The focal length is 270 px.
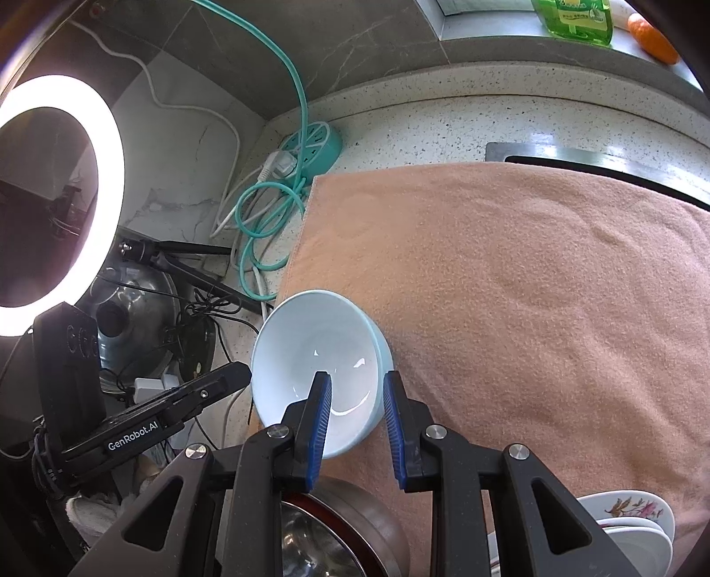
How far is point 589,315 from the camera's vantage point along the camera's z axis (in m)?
0.13

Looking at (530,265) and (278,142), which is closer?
(530,265)

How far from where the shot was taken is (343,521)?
4.63 inches

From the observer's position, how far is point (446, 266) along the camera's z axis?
0.638 ft

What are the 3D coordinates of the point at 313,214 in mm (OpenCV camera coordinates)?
(-46, -100, 278)

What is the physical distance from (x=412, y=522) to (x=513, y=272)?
20.2cm

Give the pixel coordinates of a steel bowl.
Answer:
(320, 537)

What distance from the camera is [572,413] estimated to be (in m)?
0.12

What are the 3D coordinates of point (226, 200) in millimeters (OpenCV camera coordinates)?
(-203, -169, 372)

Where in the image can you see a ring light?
(58,195)

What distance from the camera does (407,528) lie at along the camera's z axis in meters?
0.16

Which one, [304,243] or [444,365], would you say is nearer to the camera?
[444,365]

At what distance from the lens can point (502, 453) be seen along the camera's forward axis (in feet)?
0.22

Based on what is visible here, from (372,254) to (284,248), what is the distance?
171mm

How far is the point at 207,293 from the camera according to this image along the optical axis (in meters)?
0.30

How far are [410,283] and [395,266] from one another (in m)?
0.02

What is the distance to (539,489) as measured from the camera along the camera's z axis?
0.05 metres

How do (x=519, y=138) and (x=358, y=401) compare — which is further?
(x=519, y=138)

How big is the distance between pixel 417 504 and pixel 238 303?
0.968 ft
